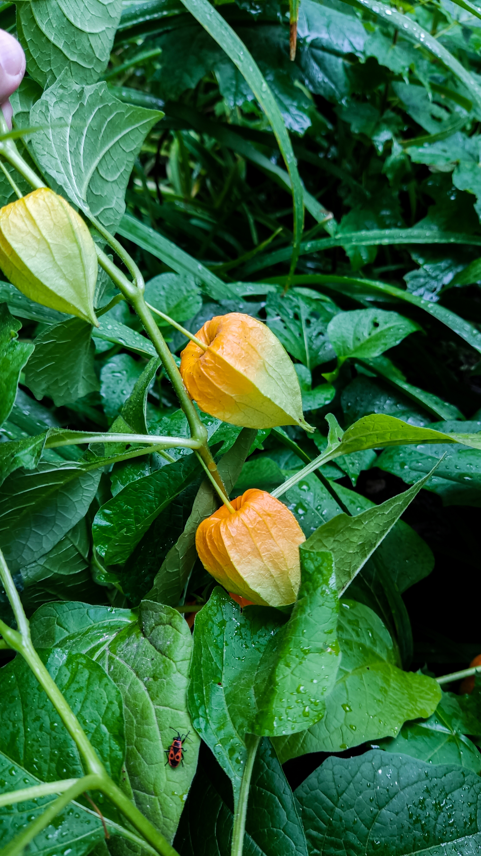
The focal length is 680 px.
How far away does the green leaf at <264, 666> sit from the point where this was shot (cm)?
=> 20.5 centimeters.
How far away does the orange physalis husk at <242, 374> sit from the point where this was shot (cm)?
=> 20.1 centimeters.
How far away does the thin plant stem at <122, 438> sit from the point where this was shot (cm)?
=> 21.3 centimeters.
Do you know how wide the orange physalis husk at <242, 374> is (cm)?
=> 3.1 centimeters.
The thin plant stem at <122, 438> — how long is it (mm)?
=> 49 millimeters.
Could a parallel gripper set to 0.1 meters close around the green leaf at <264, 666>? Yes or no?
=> Yes.
